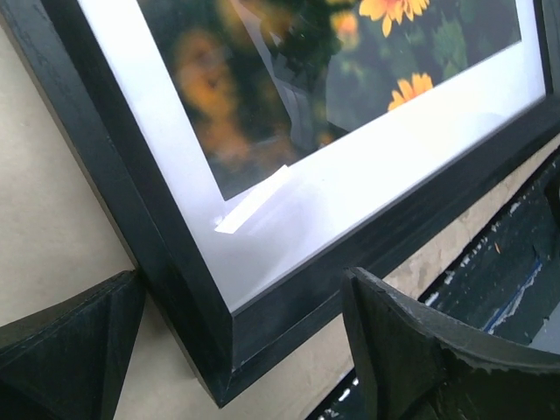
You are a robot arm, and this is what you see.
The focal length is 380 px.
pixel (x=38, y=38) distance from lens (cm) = 12.0
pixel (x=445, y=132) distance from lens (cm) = 24.5
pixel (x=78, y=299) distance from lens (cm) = 10.4
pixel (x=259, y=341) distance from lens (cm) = 17.8
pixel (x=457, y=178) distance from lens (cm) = 25.2
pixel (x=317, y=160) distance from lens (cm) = 19.2
